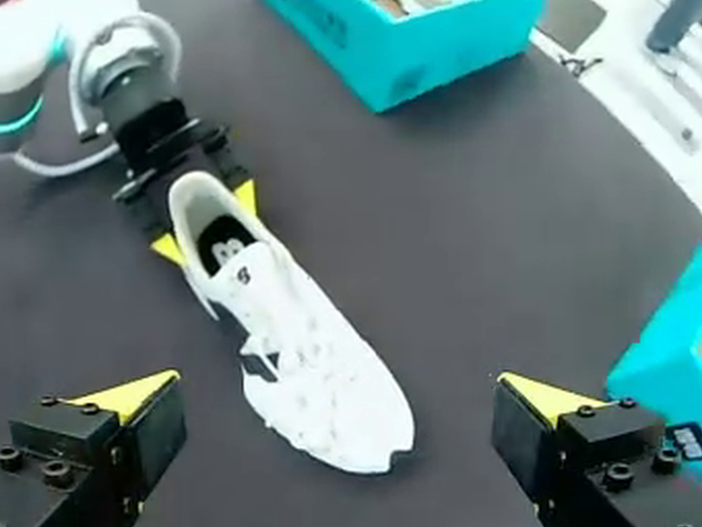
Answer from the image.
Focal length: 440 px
Operator: If you widened the canvas to add room next to the shoebox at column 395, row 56 on the side away from the insole, which edge would you extend, right or left?
Robot: right
Operator: Ranking the objects by how close they appear to the image's bottom edge, closest first, does the insole rank above the shoe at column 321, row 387?
Robot: no
Operator: A helper must lay a rope straight from the camera to one object. Which requires the shortest rope, the shoebox or the shoe?
Robot: the shoe
Operator: If the arm reached for the image centre instead of the insole, which way would it need to shift to reach the insole, left or right?
Robot: left
Operator: If a torch held at the camera lights two identical objects, which ends up lit more weakly, the shoe or the shoebox?
Robot: the shoebox
Operator: If y increases upward from the bottom of the image, is the y of the shoebox minus the y of the insole positive or negative?
Robot: positive
